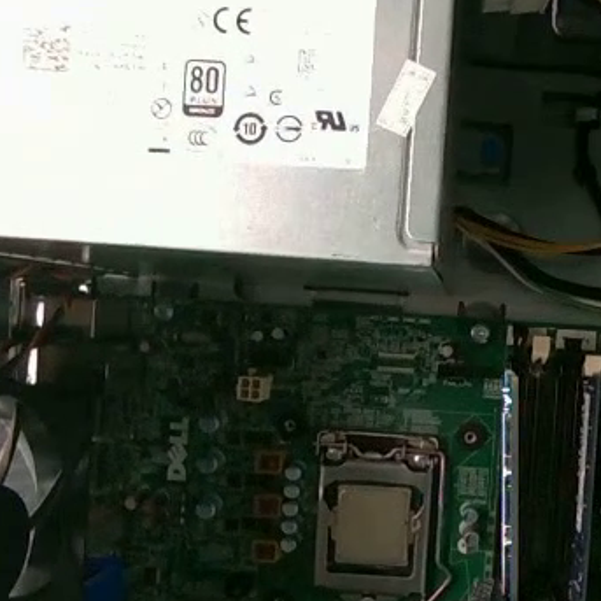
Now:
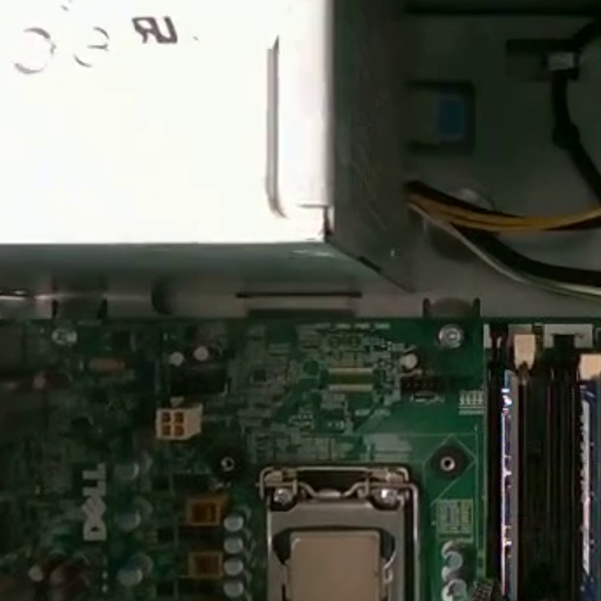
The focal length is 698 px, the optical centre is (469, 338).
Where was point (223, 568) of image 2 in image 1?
[281, 510]
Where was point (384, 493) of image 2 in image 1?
[417, 457]
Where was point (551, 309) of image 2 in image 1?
[563, 317]
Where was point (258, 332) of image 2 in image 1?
[322, 318]
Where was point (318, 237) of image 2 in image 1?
[427, 263]
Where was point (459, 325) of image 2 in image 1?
[488, 324]
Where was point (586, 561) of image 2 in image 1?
[578, 522]
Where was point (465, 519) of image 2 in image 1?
[481, 484]
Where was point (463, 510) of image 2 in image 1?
[480, 477]
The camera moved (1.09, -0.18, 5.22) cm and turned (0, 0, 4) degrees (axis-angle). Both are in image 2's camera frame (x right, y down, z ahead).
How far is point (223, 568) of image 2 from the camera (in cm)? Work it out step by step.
Match in image 1: (281, 510)
Lens distortion: small
With the camera's turn undone = (281, 510) rotated by (0, 0, -4) degrees = (293, 523)
Disparity in x = 293 - 223 = 70 px
Pixels from centre = 293 - 469 = -176 px
Depth = (focal length * move right - pixels from centre * move ahead) / disparity = (698 * 1.09 - (-176) * 5.22) / 70 = (760.82 - (-918.72)) / 70 = 1679.54 / 70 = 24.0 cm
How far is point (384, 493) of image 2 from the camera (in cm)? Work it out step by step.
Match in image 1: (417, 457)
Lens distortion: small
With the camera's turn undone = (417, 457) rotated by (0, 0, -4) degrees = (425, 460)
Disparity in x = 425 - 384 = 41 px
Pixels from centre = 425 - 469 = -44 px
Depth = (focal length * move right - pixels from centre * move ahead) / disparity = (698 * 1.09 - (-44) * 5.22) / 41 = (760.82 - (-229.68)) / 41 = 990.5 / 41 = 24.2 cm
